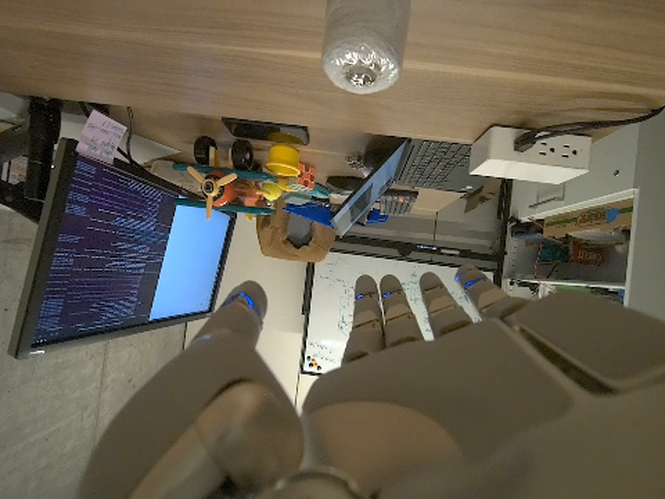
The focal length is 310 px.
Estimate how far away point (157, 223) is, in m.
0.78
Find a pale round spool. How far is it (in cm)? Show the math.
Pixel: (362, 40)
Edges: (324, 41), (403, 48)
Apparent size = √((403 - 324)² + (48 - 41)²) = 79 px
Actual size ≈ 4.4 cm
Distance from the camera = focal length · actual size / apparent size = 310 · 4.4 / 79 = 17.3 cm
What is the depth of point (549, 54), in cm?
28.7
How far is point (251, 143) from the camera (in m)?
0.72
